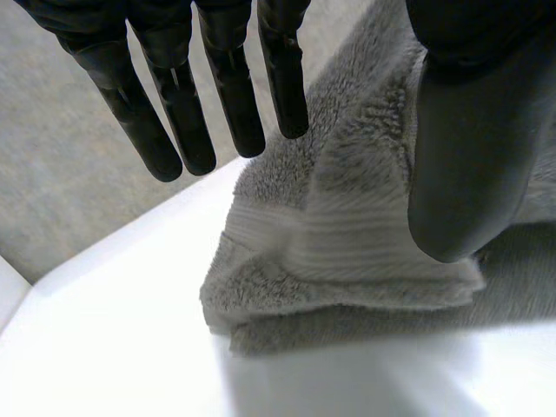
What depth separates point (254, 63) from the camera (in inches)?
26.83

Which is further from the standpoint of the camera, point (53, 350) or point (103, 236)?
point (103, 236)

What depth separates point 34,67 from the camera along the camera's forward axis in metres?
0.561

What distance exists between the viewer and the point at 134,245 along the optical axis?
0.555 m

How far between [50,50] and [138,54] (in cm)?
13.6

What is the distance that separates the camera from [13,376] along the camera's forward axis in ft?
1.235

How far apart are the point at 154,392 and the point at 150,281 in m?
0.168

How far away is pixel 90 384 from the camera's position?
0.321m

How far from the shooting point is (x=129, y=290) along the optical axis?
1.424 feet

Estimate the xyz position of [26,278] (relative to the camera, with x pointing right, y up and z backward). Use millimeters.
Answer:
(-477, -127, -639)

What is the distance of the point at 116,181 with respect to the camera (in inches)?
25.67

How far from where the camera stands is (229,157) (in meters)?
0.713

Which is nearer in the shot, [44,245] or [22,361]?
[22,361]

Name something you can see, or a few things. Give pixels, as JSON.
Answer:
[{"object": "towel", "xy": [347, 226]}]

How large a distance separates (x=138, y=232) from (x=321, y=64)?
1.658 ft

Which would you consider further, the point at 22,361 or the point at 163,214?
the point at 163,214

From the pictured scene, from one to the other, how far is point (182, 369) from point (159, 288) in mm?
138

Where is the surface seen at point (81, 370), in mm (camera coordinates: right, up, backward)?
(-200, -161, -341)
